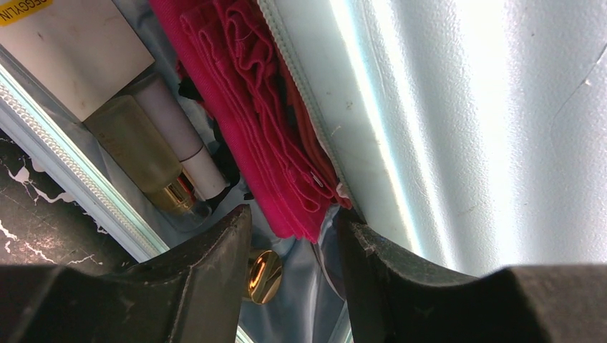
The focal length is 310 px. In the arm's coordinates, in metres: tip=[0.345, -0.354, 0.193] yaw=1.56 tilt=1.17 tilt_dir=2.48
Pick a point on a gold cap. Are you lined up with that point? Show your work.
Gold cap: pixel (264, 271)
Spot straight below the gripper: (134, 191)
Gap right in the picture: about 0.119 m
Gap up in the picture: about -0.093 m
Picture right, in the arm's axes = (cos(yaw), sin(yaw)) = (cos(1.56), sin(1.56)) = (0.011, 1.000)
Picture up, in the arm's axes = (-sin(yaw), cos(yaw)) = (-1.000, 0.011)
Move = gap right * picture right + gap up * picture up = 0.119 * (0.011, 1.000) + (-0.093) * (-1.000, 0.011) = (0.094, 0.118) m
New position = tip + move = (0.345, -0.354) + (0.094, 0.118) = (0.439, -0.236) m
Length of the move = sqrt(0.094^2 + 0.118^2) = 0.151 m
Lined up (within 0.02 m)? 0.151 >= 0.02, so no
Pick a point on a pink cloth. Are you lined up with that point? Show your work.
Pink cloth: pixel (217, 32)
Spot straight below the gripper: (134, 191)
Gap right in the picture: about 0.024 m
Gap up in the picture: about 0.110 m
Picture right, in the arm's axes = (cos(yaw), sin(yaw)) = (cos(1.56), sin(1.56)) = (0.011, 1.000)
Picture up, in the arm's axes = (-sin(yaw), cos(yaw)) = (-1.000, 0.011)
Move = gap right * picture right + gap up * picture up = 0.024 * (0.011, 1.000) + 0.110 * (-1.000, 0.011) = (-0.110, 0.025) m
New position = tip + move = (0.345, -0.354) + (-0.110, 0.025) = (0.235, -0.329) m
Length of the move = sqrt((-0.110)^2 + 0.025^2) = 0.113 m
Lined up (within 0.02 m)? 0.113 >= 0.02, so no
